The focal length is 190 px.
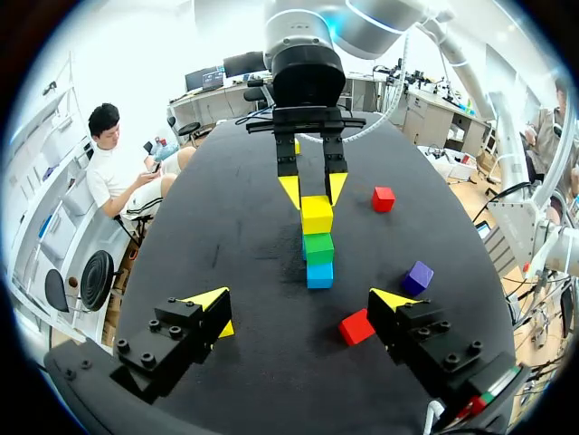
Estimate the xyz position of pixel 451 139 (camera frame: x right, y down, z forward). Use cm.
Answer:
(178.1, -95.8, 151.5)

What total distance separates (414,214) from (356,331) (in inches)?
9.46

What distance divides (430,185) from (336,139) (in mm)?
305

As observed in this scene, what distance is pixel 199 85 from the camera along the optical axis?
2.134 meters

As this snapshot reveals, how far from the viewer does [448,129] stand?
1.379m

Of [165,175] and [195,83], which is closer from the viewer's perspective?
[165,175]

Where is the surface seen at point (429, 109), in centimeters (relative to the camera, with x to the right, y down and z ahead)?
(126.0, -108.3, 127.0)

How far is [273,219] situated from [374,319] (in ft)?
0.793

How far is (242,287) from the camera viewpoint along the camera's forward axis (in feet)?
0.770

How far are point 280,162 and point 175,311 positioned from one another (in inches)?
6.66

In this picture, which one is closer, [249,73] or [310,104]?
[310,104]

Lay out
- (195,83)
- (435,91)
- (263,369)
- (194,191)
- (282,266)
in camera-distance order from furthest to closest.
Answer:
1. (195,83)
2. (435,91)
3. (194,191)
4. (282,266)
5. (263,369)

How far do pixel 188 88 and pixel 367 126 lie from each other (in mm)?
3146

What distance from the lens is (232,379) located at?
0.506 feet

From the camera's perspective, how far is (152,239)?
291mm

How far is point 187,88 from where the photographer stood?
2.130m

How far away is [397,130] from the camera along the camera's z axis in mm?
551

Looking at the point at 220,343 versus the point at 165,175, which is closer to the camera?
the point at 220,343

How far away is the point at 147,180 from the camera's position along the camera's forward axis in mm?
851

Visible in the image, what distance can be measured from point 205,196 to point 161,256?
154 millimetres

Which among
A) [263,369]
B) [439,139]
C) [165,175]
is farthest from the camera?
[439,139]

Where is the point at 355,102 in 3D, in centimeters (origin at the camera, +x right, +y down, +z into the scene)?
(87.2, -179.8, 238.7)

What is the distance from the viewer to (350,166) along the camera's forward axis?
401 millimetres
